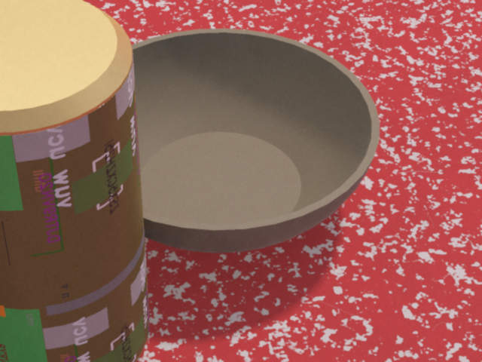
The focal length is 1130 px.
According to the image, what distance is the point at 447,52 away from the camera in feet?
1.72

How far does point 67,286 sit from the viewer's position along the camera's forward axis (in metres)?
0.33

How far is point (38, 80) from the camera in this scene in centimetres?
30.2

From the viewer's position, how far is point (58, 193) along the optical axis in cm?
31.0

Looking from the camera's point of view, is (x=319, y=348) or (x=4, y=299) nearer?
(x=4, y=299)

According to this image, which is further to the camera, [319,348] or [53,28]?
[319,348]

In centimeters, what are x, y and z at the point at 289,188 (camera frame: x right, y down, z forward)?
(1.9, 0.3, 44.7)

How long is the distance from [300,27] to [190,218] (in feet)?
0.47

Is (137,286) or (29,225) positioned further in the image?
(137,286)

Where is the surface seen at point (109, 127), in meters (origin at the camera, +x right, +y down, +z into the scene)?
(-0.036, -0.015, 0.310)

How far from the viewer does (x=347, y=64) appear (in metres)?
0.52

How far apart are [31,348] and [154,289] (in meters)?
0.07

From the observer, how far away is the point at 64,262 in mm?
327

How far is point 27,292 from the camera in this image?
1.089ft

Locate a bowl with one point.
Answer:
[245,138]

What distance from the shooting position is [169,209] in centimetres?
43.8

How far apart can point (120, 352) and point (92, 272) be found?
0.04 meters
